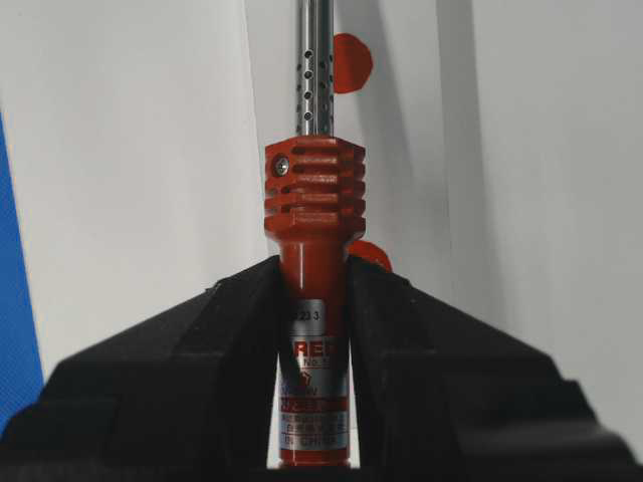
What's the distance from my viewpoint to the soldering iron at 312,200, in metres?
About 0.145 metres

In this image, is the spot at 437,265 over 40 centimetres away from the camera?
No

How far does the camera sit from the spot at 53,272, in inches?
About 8.8 inches

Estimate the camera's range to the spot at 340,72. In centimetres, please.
About 18.7 centimetres

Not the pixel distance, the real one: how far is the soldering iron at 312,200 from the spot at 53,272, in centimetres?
About 12.2 centimetres

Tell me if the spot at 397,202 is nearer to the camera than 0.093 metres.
No

